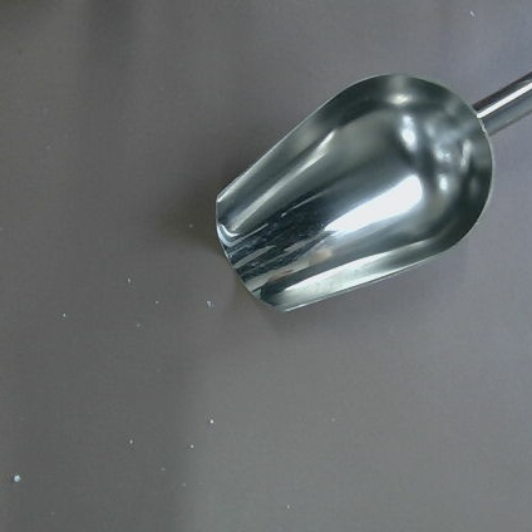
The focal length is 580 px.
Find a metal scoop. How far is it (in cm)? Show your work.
Pixel: (379, 181)
Edges: (394, 74), (479, 215)
Apparent size = sqrt((479 - 394)^2 + (215 - 74)^2) = 165 px
Actual size ≈ 8.3 cm
Distance from the camera = focal length * actual size / apparent size = 580 * 8.3 / 165 = 29.2 cm
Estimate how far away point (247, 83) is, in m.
0.322
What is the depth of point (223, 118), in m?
0.320
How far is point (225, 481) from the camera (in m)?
0.308
